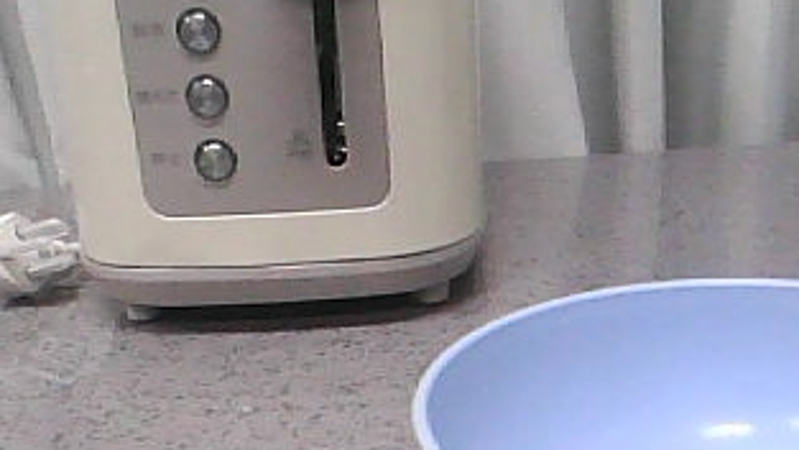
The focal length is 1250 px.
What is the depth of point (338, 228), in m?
0.43
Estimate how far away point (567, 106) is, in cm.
67.8
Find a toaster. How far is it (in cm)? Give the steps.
Position in the image: (256, 21)
Endpoints: (52, 80), (475, 65)
Span in the image = √((475 - 52)² + (80 - 65)²) = 423 px
True span ≈ 14.2 cm
Distance = focal length · true span / span in the image = 1250 · 14.2 / 423 = 42.0 cm
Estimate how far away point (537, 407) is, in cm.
28.8
